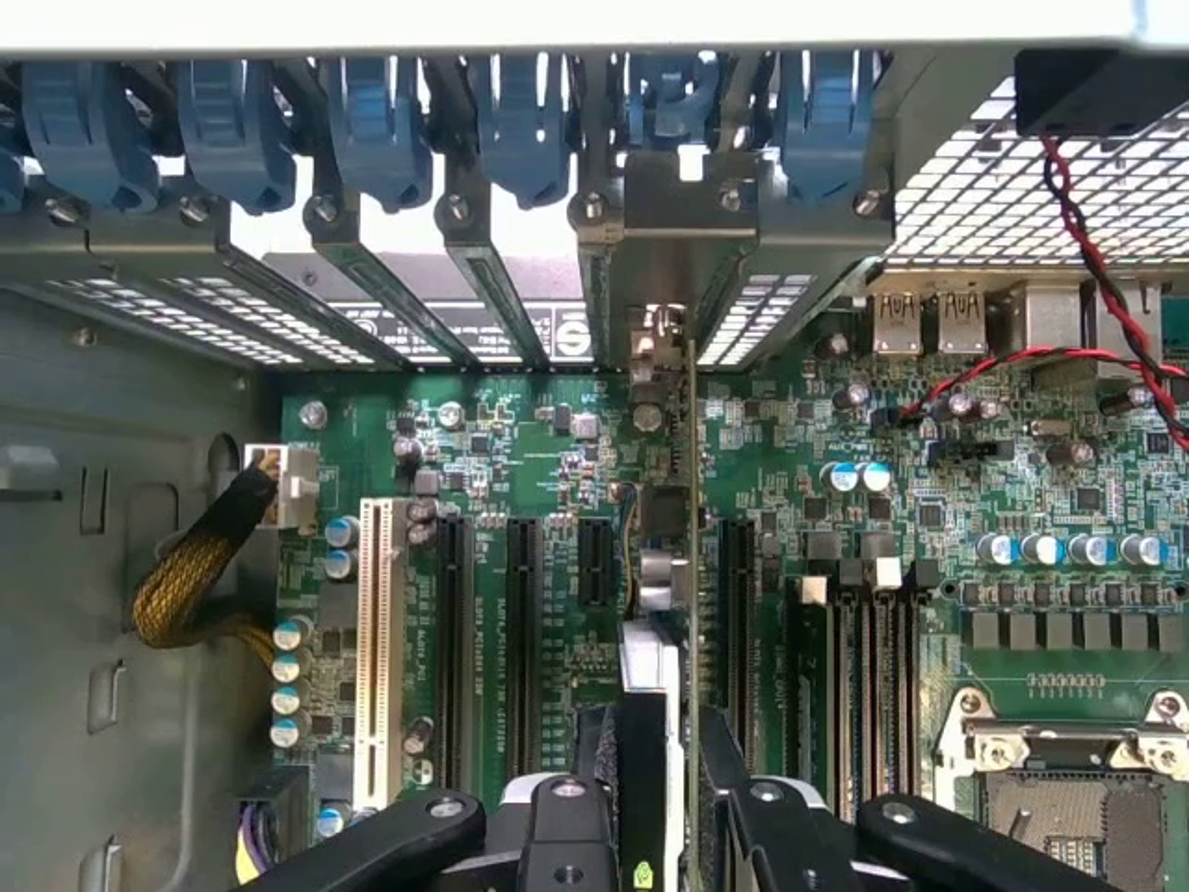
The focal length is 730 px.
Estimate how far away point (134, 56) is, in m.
0.071
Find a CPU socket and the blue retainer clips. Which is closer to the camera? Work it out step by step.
CPU socket: pixel (1080, 798), depth ≈ 20.5 cm
Blue retainer clips: pixel (372, 121), depth ≈ 9.5 cm
Comparison: 9.5 < 20.5
Closer to the camera: blue retainer clips
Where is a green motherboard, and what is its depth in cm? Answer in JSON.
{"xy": [892, 560], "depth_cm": 19.5}
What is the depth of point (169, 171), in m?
0.111
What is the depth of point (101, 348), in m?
0.154
